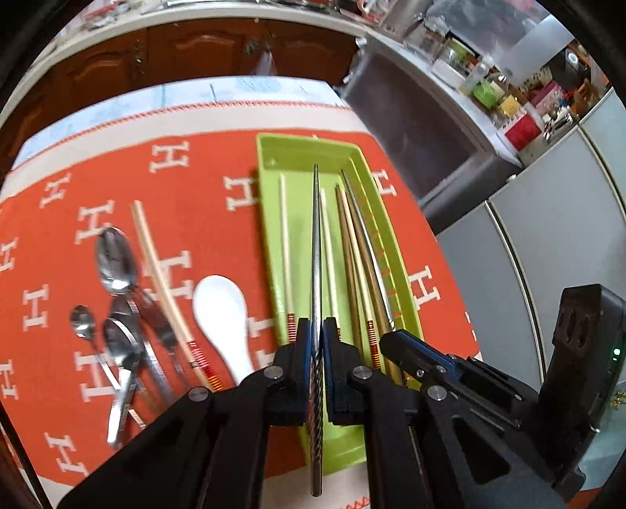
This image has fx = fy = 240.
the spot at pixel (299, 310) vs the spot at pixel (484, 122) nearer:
The spot at pixel (299, 310).
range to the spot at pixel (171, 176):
21.4 centimeters.
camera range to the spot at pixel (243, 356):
16.6 centimeters.
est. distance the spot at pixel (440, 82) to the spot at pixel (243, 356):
74.3 centimeters.
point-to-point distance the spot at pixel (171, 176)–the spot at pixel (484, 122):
73.3 centimeters.
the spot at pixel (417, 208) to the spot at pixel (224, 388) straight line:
32.0 centimeters.
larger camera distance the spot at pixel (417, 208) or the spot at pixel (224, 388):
The spot at pixel (417, 208).
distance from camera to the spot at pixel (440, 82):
44.0 centimeters.
